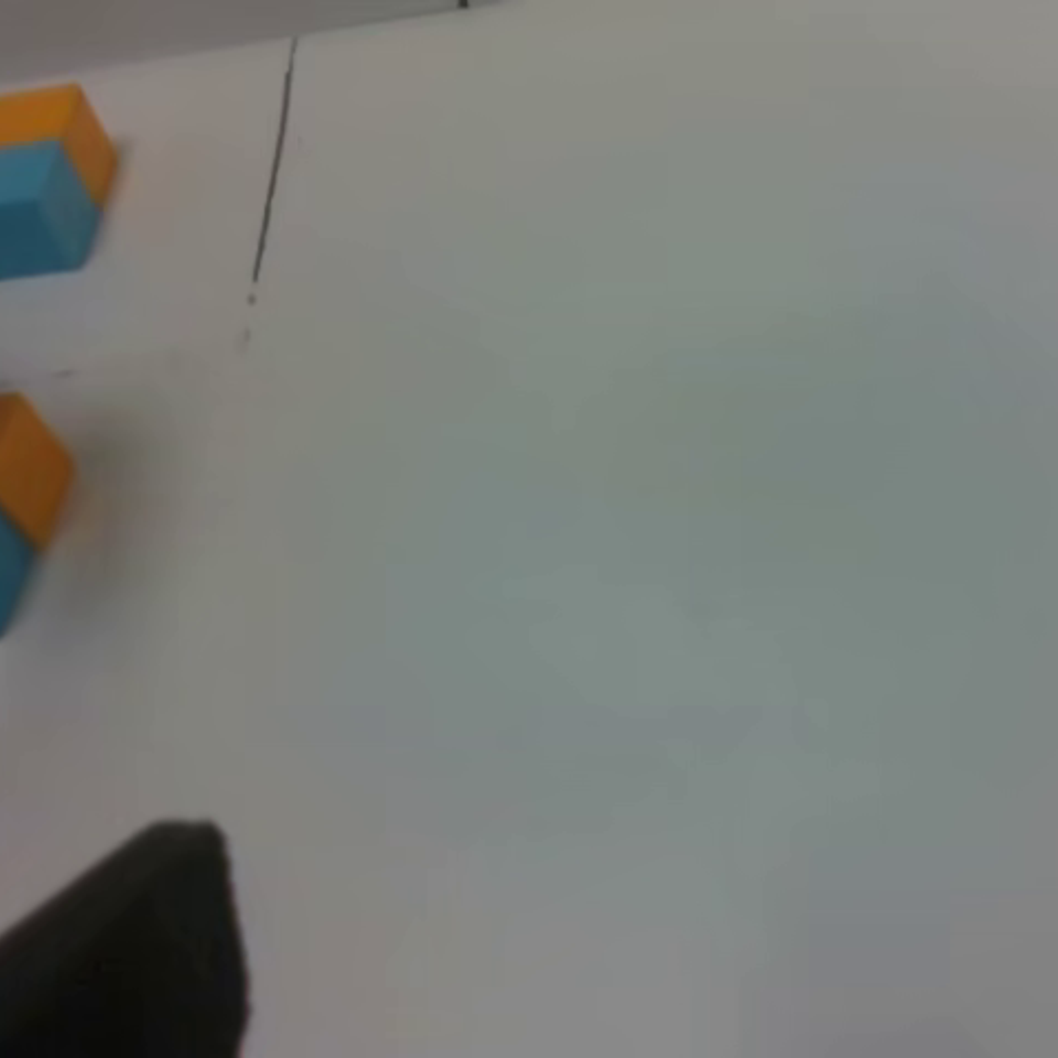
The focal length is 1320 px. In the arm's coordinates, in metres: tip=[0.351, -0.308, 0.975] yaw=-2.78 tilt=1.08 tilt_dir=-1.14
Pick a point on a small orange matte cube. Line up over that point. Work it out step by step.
Small orange matte cube: pixel (14, 457)
Spot straight below the gripper: below the picture
Offset right in the picture ≈ -0.235 m
Offset up in the picture ≈ 0.238 m
Picture right, in the arm's axes = (cos(yaw), sin(yaw)) = (cos(-2.78), sin(-2.78)) = (-0.935, -0.354)
Picture up, in the arm's axes = (-sin(yaw), cos(yaw)) = (0.354, -0.935)
Move = offset right · picture right + offset up · picture up = -0.235 · (-0.935, -0.354) + 0.238 · (0.354, -0.935) = (0.304, -0.139) m
Goal = tip + move = (0.351, -0.308) + (0.304, -0.139) = (0.655, -0.447) m
Length of the move = √(0.304² + (-0.139)²) = 0.334 m
Lined up to begin with (within 0.02 m)? 0.334 ≥ 0.02, so no
